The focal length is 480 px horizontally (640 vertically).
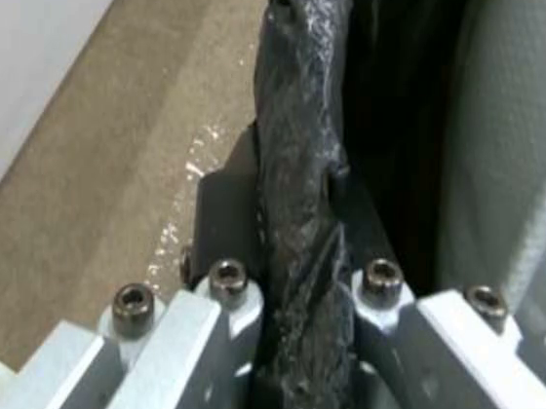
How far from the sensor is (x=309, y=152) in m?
0.103

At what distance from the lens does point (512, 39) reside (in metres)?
0.147

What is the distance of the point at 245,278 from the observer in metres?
0.097

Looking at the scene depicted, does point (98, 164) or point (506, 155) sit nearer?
point (506, 155)

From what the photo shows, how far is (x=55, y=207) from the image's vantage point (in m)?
0.585

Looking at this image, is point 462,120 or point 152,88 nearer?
point 462,120

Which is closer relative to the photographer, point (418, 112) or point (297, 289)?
point (297, 289)

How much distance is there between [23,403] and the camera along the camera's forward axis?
0.070 m

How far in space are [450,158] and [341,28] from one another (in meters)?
0.077

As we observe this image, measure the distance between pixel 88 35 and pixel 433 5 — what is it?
2.089 feet

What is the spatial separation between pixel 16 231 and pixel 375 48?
1.786 feet

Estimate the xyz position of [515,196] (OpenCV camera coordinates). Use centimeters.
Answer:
(7.2, -0.2, 14.9)

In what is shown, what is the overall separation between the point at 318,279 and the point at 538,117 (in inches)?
3.37

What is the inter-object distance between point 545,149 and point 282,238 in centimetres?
8.6

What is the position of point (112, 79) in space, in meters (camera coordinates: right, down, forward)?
(-0.236, -0.138, 0.684)

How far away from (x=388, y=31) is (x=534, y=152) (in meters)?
0.049

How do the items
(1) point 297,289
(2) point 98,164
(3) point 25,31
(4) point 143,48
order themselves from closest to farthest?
(1) point 297,289 → (3) point 25,31 → (2) point 98,164 → (4) point 143,48

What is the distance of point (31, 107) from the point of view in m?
0.595

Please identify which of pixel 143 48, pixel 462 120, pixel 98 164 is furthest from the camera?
pixel 143 48

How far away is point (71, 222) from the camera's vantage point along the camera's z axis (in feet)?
1.907

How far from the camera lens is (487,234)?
15.9cm

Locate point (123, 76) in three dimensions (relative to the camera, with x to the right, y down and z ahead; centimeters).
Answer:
(-22.1, -14.2, 68.9)

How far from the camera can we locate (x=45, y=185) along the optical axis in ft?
1.956
